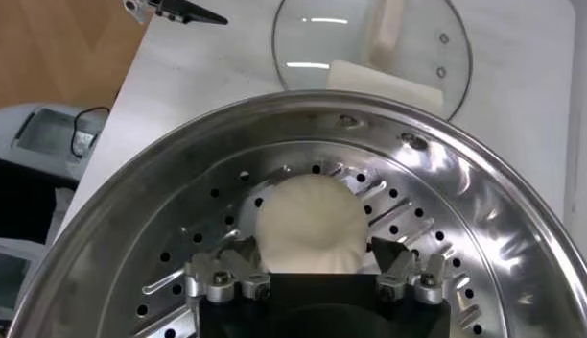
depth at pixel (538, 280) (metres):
0.176
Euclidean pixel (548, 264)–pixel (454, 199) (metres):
0.061
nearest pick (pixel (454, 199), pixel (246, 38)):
pixel (454, 199)
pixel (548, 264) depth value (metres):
0.177
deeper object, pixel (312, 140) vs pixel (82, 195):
pixel (82, 195)
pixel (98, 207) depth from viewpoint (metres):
0.161
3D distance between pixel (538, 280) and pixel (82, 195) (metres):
0.429
